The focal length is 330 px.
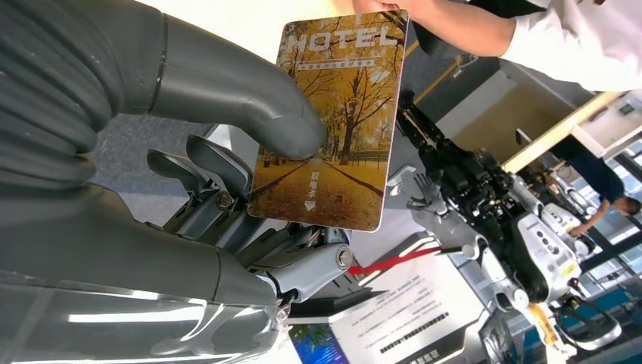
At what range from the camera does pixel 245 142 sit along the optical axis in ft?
5.033

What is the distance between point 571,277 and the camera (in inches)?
62.72

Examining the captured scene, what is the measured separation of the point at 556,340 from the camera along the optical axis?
1.580m

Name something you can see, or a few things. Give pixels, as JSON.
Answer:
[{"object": "key card", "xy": [334, 121]}]
